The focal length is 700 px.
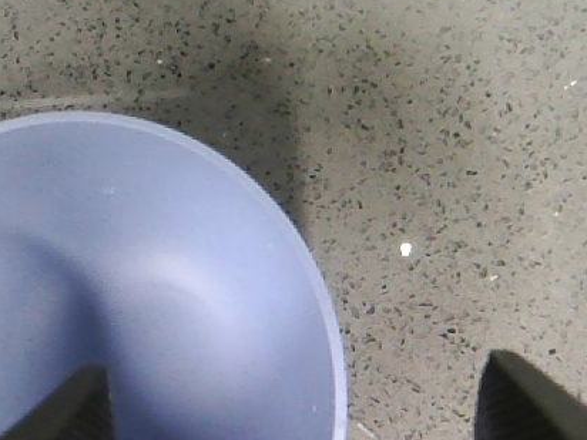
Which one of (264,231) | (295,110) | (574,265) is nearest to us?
(264,231)

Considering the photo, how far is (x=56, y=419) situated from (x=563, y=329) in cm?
18.9

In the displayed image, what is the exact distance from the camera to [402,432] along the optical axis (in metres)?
0.24

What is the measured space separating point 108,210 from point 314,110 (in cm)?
8.3

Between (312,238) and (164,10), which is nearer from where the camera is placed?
(312,238)

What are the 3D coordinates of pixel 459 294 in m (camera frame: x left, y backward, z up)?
(-0.058, -0.243, -0.026)

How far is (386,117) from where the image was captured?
0.26 m

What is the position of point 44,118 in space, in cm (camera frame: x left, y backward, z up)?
(6.9, -19.5, 2.8)

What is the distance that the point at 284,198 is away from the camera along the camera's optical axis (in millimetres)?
256

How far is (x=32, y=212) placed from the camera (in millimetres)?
235

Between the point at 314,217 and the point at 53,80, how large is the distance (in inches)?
4.59

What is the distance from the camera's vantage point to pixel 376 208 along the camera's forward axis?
25.1cm

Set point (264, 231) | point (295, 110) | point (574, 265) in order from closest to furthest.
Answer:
1. point (264, 231)
2. point (574, 265)
3. point (295, 110)

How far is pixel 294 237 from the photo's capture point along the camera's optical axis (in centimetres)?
17.9

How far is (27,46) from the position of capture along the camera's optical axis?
27.8 cm

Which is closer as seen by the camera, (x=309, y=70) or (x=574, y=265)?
(x=574, y=265)

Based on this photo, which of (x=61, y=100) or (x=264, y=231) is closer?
(x=264, y=231)

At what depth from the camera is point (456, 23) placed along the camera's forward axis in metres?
0.26

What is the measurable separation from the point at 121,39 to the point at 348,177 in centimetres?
10.5

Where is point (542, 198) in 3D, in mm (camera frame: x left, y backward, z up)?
(-87, -244, 7)

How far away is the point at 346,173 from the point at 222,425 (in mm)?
98

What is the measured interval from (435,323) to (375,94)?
8.6cm

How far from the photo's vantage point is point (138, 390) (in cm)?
24.7
